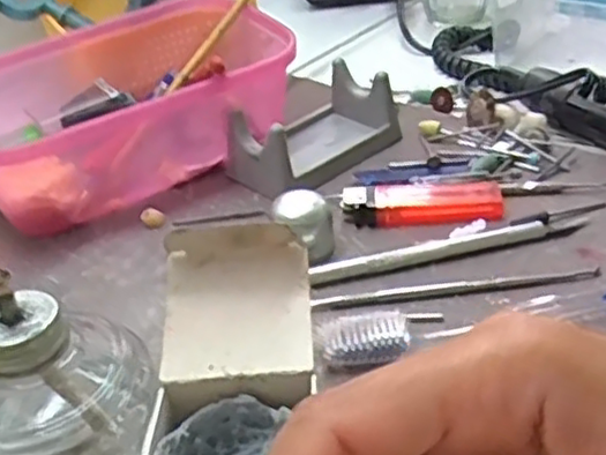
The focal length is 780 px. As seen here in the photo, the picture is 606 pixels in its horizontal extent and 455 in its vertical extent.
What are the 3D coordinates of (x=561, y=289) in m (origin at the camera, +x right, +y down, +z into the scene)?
(0.114, 0.027, 0.340)

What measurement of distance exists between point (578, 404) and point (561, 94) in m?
0.330

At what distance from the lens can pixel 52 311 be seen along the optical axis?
0.835ft

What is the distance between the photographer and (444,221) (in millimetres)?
387

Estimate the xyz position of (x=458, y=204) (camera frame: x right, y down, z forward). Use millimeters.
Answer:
(79, -11, 391)

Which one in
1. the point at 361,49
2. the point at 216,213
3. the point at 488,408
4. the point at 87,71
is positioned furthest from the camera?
the point at 361,49

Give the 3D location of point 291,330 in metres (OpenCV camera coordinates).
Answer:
(-0.004, 0.037, 0.275)

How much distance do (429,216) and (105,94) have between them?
0.691 ft

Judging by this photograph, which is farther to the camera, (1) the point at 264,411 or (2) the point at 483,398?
(1) the point at 264,411

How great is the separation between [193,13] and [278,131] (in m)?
0.142

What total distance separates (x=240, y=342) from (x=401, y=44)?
0.366m

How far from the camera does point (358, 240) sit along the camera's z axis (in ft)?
1.263

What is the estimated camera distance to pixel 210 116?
469 millimetres

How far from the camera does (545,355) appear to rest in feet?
0.490

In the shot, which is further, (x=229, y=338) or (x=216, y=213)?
(x=216, y=213)

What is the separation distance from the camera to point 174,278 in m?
0.288

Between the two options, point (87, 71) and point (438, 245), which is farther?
point (87, 71)

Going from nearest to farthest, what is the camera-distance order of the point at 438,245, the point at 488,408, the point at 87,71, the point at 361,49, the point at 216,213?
the point at 488,408 < the point at 438,245 < the point at 216,213 < the point at 87,71 < the point at 361,49

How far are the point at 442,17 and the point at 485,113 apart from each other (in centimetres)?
19.0

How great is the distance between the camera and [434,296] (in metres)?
0.341

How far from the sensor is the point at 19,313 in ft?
0.822

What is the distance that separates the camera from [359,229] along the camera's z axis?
0.391 m

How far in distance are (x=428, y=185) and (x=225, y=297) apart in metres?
0.162
